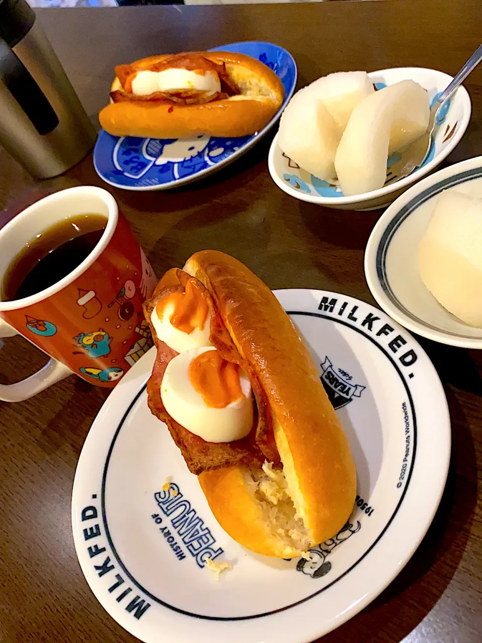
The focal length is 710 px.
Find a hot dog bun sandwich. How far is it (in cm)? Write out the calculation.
Position in the image: (247, 407)
Endpoints: (186, 263), (309, 546)
Size in pixels = sqrt((309 - 186)^2 + (546 - 263)^2) = 309 px
Physical size ≈ 14.5 cm
Distance = focal length * physical size / size in pixels = 710 * 14.5 / 309 = 33.3 cm
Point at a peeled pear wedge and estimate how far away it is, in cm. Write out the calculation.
Position in the image: (380, 134)
Endpoints: (341, 190), (417, 83)
Size in pixels = sqrt((417 - 341)^2 + (190 - 83)^2) = 131 px
Physical size ≈ 7.7 cm
Distance = focal length * physical size / size in pixels = 710 * 7.7 / 131 = 41.7 cm
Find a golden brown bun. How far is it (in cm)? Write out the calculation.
Position in the image: (289, 412)
Endpoints: (233, 257), (305, 548)
Size in pixels = sqrt((305 - 233)^2 + (548 - 257)^2) = 300 px
Physical size ≈ 13.8 cm
Distance = focal length * physical size / size in pixels = 710 * 13.8 / 300 = 32.7 cm
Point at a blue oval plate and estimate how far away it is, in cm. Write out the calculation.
Position in the image: (186, 151)
Endpoints: (111, 185), (294, 73)
Size in pixels = sqrt((294 - 111)^2 + (185 - 73)^2) = 215 px
Physical size ≈ 16.9 cm
Distance = focal length * physical size / size in pixels = 710 * 16.9 / 215 = 55.8 cm
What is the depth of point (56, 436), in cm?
41.4
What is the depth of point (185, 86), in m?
0.535
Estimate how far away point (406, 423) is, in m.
0.332
